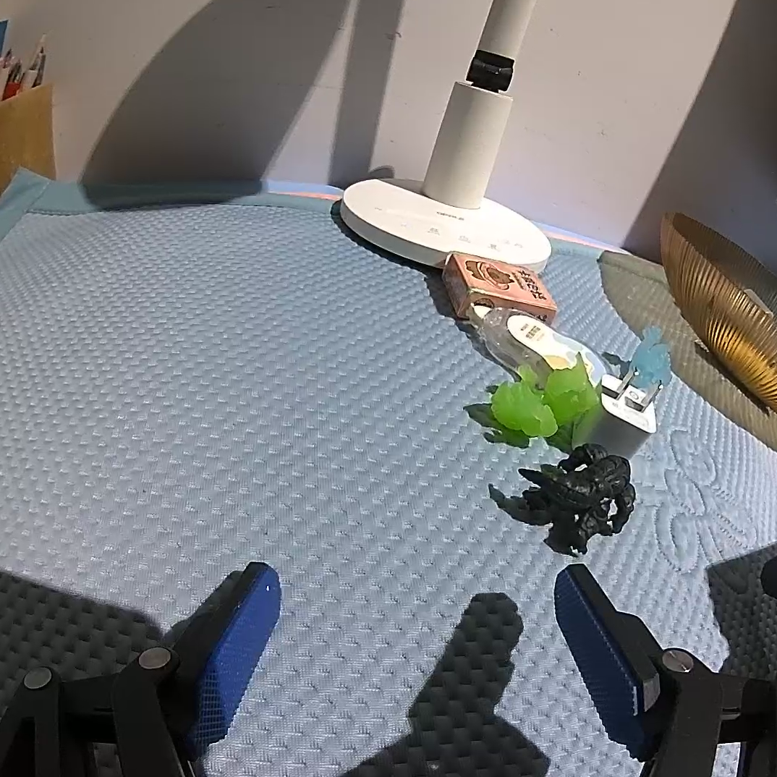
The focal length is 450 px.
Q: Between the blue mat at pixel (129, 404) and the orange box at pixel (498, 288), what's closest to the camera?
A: The blue mat
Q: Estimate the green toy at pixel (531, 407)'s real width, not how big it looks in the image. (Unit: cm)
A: 1.8 cm
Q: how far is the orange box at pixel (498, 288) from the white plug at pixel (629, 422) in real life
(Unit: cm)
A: 10.2 cm
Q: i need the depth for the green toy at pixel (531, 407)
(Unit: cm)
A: 16.4 cm
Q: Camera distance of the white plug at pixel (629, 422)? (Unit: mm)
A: 159 mm
